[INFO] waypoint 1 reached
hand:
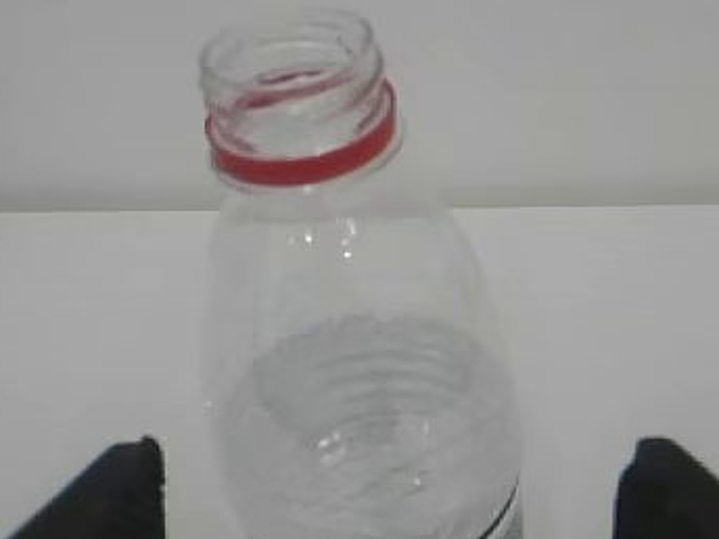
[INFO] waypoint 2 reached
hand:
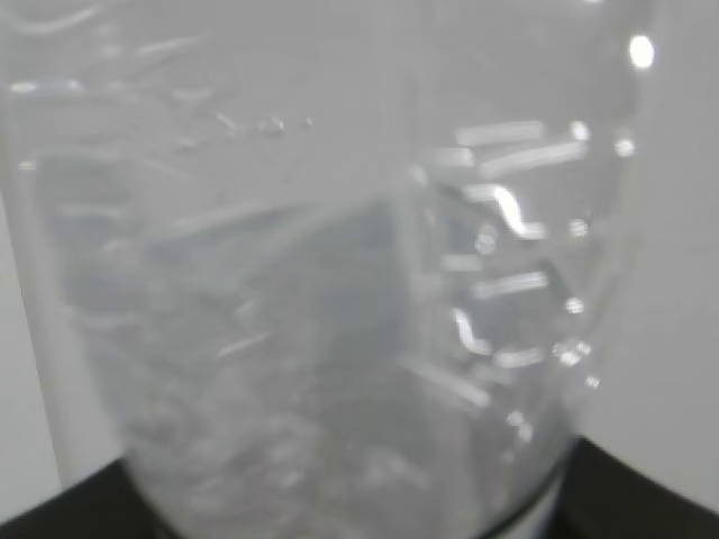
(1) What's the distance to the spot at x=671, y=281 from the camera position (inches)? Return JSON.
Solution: {"value_in": 9.5}
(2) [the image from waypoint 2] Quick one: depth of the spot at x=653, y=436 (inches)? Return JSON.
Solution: {"value_in": 9.4}
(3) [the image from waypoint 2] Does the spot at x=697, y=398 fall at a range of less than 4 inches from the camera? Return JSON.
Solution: {"value": false}
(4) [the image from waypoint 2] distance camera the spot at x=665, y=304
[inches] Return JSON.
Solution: {"value_in": 9.5}
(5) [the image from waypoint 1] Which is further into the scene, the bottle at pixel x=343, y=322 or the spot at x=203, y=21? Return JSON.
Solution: {"value": "spot at x=203, y=21"}
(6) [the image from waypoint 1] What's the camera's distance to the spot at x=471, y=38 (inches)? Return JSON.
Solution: {"value_in": 17.5}
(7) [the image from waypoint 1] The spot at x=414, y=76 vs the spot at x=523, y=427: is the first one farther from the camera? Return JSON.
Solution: {"value": true}
